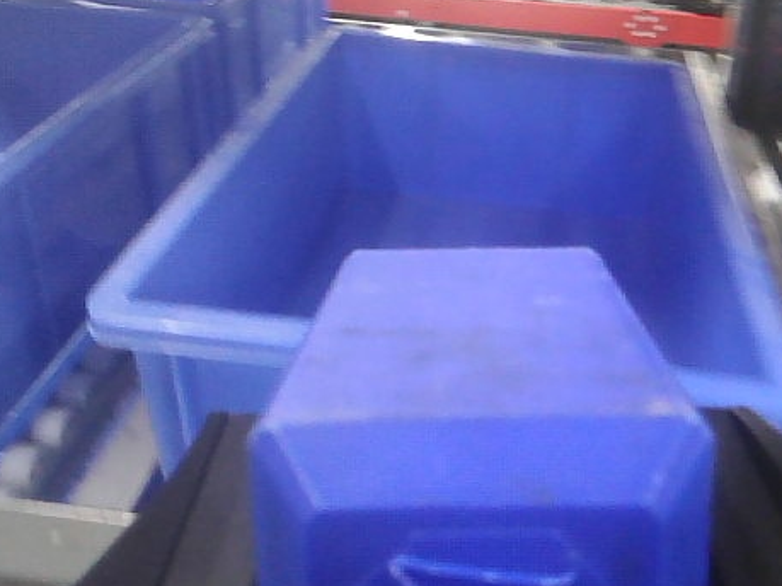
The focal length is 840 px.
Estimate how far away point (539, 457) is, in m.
0.072
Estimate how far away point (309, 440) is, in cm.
7.3
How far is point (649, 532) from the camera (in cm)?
6.8
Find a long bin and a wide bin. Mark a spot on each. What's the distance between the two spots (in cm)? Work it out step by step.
Long bin: at (389, 142), depth: about 84.3 cm
Wide bin: at (261, 5), depth: about 92.5 cm
Gap in the image plane: about 21.7 cm
Depth gap = 92.5 - 84.3 = 8.2 cm
Distance = sqrt(gap in the image plane^2 + depth gap^2) = sqrt(21.7^2 + 8.2^2) = 23.2 cm
